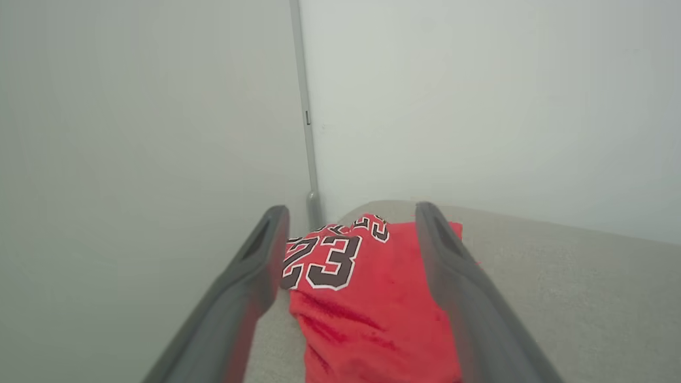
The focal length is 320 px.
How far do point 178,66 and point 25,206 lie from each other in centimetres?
28.8

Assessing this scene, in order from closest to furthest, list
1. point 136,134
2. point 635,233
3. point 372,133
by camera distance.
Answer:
point 136,134
point 635,233
point 372,133

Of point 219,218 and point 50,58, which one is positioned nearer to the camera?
point 50,58

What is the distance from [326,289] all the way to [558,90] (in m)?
0.554

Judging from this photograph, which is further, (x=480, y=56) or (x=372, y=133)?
(x=372, y=133)

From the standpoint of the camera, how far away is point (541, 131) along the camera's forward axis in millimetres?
589

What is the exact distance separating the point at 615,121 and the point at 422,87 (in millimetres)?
366

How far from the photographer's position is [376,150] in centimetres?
79.8

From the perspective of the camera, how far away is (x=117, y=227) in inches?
19.66

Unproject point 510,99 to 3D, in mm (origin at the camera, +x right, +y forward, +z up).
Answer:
(333, 600, 181)

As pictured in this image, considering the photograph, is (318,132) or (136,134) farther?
(318,132)

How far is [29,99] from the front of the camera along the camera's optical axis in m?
0.389

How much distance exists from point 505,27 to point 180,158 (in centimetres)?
63.3

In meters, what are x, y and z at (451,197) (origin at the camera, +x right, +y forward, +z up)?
(0.261, 0.735, -0.014)

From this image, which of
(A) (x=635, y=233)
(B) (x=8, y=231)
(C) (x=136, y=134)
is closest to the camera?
(B) (x=8, y=231)

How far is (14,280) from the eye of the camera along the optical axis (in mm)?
399

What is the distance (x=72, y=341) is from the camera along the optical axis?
465 mm

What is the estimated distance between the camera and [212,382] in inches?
2.36

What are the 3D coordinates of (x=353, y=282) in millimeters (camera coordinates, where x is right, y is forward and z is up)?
(14, 331, -94)

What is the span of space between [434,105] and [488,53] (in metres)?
0.145

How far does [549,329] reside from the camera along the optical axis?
0.919 feet

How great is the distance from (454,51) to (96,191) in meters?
0.657

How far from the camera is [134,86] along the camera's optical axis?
48.9 centimetres
